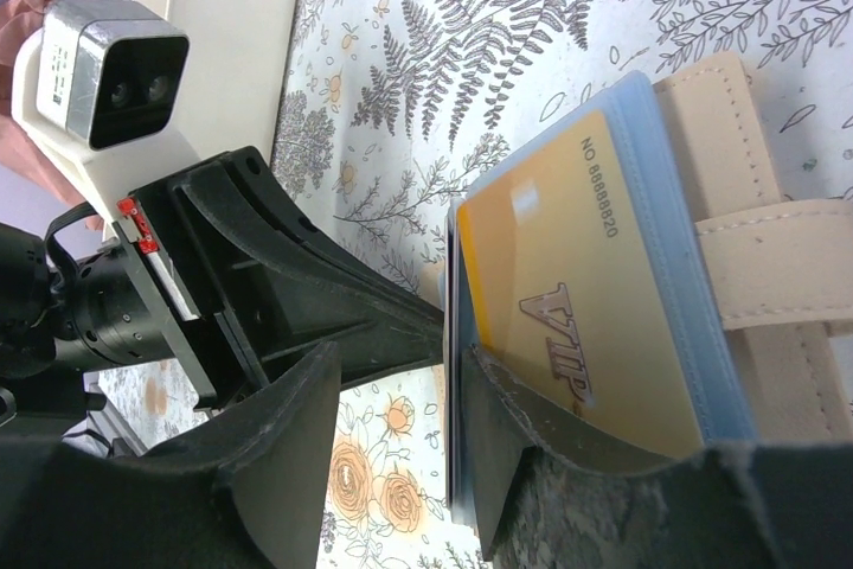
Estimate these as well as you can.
The distance from the gripper fingertips to the tan strap at pixel (789, 261) is what? In centimeters, please. Return JSON. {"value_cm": 9.5}
Is the gold credit card at pixel (572, 325) left or right of the gripper, and by how much? In centimeters, please. Return JSON. Use signs: + is right. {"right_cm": 4.0}
